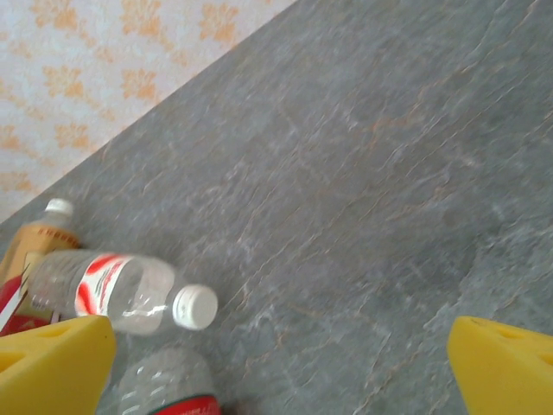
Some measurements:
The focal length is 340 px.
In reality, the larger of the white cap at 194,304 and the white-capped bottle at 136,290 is the white-capped bottle.
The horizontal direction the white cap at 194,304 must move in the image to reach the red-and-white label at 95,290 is left.
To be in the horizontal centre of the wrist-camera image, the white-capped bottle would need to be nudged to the right.
